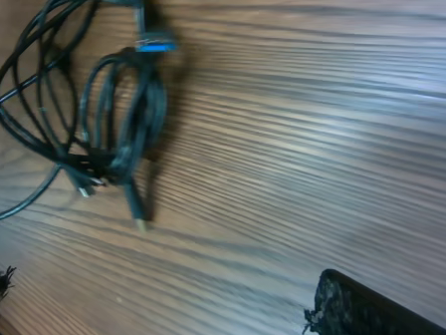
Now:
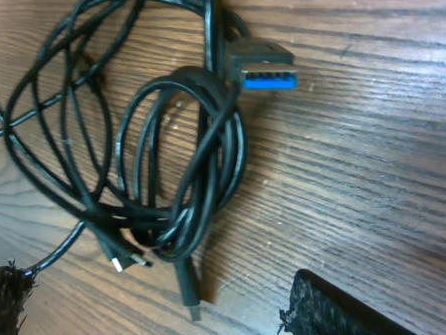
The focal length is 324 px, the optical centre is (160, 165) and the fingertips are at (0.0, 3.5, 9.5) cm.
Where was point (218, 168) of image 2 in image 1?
[144, 114]
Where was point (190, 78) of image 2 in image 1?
[127, 55]
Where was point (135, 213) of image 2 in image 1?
[96, 157]
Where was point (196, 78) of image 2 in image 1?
[131, 54]
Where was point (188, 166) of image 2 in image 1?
[125, 112]
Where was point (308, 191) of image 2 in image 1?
[212, 130]
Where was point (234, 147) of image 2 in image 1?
[155, 98]
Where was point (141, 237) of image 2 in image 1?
[100, 173]
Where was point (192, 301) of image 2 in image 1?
[139, 214]
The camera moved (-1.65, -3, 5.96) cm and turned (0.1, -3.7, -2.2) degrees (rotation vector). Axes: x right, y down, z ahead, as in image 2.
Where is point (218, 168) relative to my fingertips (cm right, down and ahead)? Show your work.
In image 1: (144, 114)
Lens distortion: small
With the camera's turn undone = (144, 114) rotated by (-0.1, 3.7, 2.2) degrees = (167, 114)
Disparity in y = 114 - 168 = -54 px
Pixels from centre = 114 - 165 = -51 px
Depth = (focal length * move down - pixels from centre * move ahead) / disparity = (324 * (-3) - (-51) * 5.96) / (-54) = (-972 - (-303.96)) / (-54) = -668.04 / (-54) = 12.4 cm
Right of the camera = (x - centre x) * depth / focal length = (218 - 160) * 12.4 / 324 = 2.2 cm
Down from the camera = (y - centre y) * depth / focal length = (168 - 165) * 12.4 / 324 = 0.1 cm
Offset = (right, down, depth) - fingertips = (2.2, 0.1, 12.4) - (0.0, 3.5, 9.5) = (2.2, -3.4, 2.9) cm
Would the fingertips close on that exact spot? no
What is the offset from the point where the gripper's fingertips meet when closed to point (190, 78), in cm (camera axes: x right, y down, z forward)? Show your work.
In image 1: (127, 55)
Lens distortion: small
With the camera's turn undone = (127, 55) rotated by (-0.1, 3.7, 2.2) degrees = (152, 55)
Disparity in x = 152 - 190 = -38 px
Pixels from centre = 152 - 160 = -8 px
Depth = (focal length * move right - pixels from centre * move ahead) / disparity = (324 * (-1.65) - (-8) * 5.96) / (-38) = (-534.6 - (-47.68)) / (-38) = -486.92 / (-38) = 12.8 cm
Right of the camera = (x - centre x) * depth / focal length = (190 - 160) * 12.8 / 324 = 1.2 cm
Down from the camera = (y - centre y) * depth / focal length = (78 - 165) * 12.8 / 324 = -3.4 cm
Offset = (right, down, depth) - fingertips = (1.2, -3.4, 12.8) - (0.0, 3.5, 9.5) = (1.2, -6.9, 3.3) cm
Would the fingertips close on that exact spot? no
